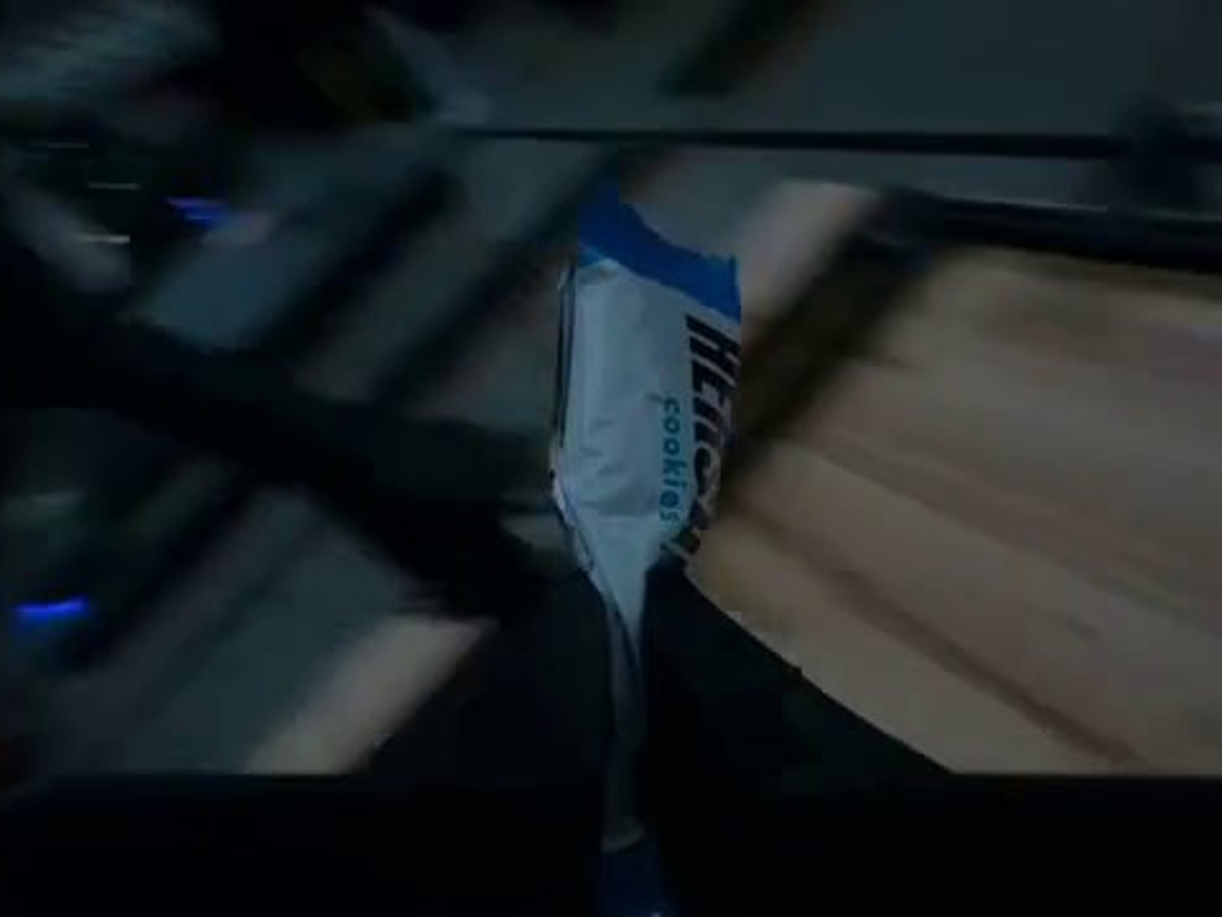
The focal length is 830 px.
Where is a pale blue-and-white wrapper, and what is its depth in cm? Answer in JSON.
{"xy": [635, 449], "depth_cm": 10.5}
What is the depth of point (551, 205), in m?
3.008
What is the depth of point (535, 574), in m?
0.484
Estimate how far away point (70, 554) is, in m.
0.939
